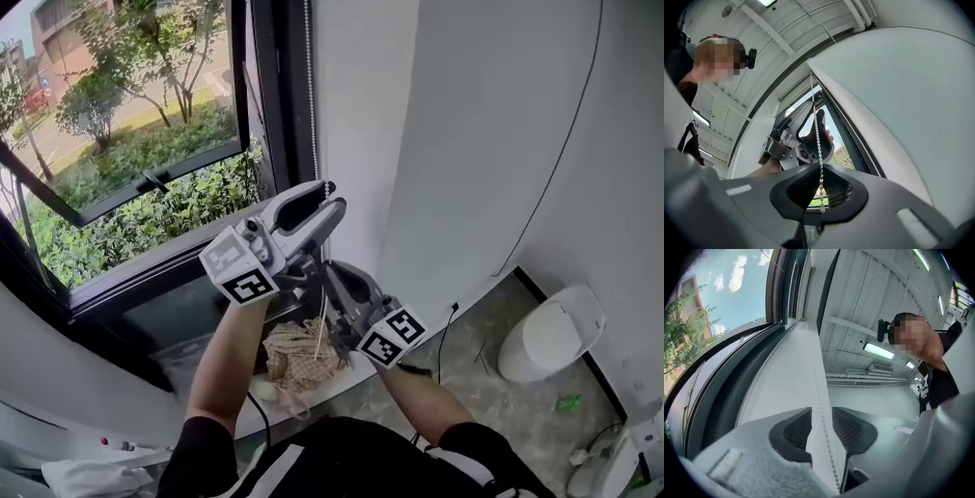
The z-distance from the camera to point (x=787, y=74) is 114cm.
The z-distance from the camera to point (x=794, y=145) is 15cm.
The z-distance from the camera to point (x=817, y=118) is 18cm.
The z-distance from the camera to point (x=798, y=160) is 12cm.
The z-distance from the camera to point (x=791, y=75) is 108cm.
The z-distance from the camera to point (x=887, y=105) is 6cm.
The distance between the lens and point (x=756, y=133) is 65cm.
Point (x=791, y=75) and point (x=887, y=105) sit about 136cm from each other.
